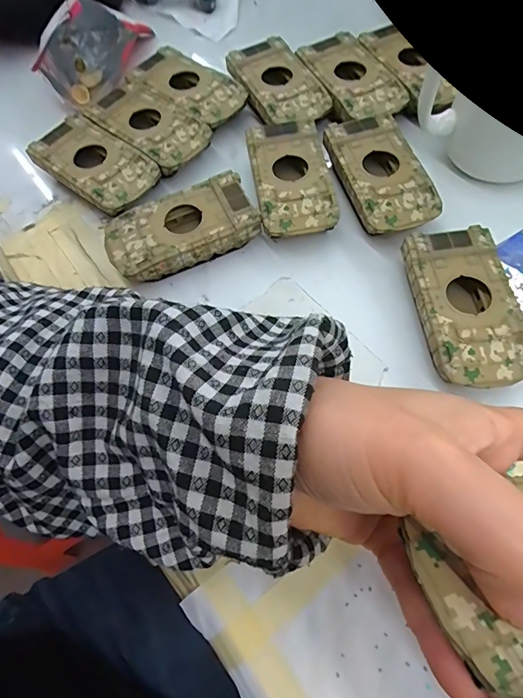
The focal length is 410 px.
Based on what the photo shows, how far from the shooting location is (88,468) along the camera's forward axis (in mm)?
161

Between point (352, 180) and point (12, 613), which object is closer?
point (352, 180)

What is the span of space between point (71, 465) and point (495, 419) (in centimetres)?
15.6

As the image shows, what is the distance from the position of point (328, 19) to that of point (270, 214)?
1.069ft

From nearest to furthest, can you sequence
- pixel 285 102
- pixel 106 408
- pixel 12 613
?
pixel 106 408 → pixel 285 102 → pixel 12 613

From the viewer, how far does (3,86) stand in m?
0.403

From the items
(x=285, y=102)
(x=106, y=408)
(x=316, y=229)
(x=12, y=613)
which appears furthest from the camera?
(x=12, y=613)

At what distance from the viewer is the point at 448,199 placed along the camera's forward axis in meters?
0.277

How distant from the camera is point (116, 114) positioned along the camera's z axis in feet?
1.039

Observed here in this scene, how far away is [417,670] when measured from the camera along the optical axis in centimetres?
17.8

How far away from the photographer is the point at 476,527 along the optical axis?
0.307 ft

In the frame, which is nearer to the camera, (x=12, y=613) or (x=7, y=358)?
(x=7, y=358)

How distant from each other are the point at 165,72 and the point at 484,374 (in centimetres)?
32.7

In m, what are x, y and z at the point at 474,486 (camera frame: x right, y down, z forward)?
(0.050, 0.032, 0.096)

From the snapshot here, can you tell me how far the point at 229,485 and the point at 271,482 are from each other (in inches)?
0.70

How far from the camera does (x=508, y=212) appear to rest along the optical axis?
11.02 inches

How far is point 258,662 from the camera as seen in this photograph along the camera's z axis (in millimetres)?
182

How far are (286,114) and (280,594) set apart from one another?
1.020ft

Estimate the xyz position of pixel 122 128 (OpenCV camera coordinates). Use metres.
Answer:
(-0.103, -0.165, 0.308)

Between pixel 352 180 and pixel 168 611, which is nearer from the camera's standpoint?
pixel 352 180

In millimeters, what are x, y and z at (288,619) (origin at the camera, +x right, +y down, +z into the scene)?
(12, 124, 187)

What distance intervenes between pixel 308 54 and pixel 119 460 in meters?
0.340

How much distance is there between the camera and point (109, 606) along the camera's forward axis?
0.328m
